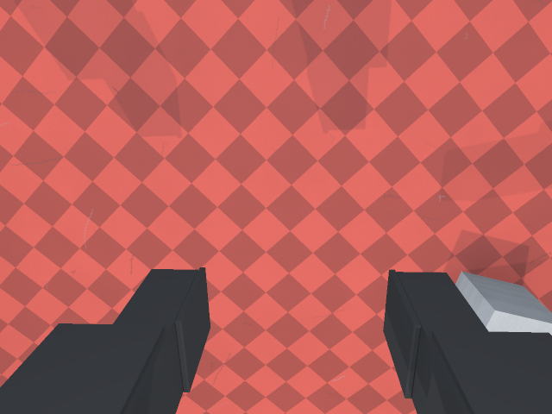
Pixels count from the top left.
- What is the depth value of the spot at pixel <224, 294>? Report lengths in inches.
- 7.3 inches
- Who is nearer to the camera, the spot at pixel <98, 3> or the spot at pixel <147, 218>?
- The spot at pixel <98, 3>
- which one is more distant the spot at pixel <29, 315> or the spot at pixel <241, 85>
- The spot at pixel <29, 315>
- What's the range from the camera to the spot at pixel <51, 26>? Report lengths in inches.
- 5.8 inches
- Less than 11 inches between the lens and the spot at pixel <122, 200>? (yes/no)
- Yes
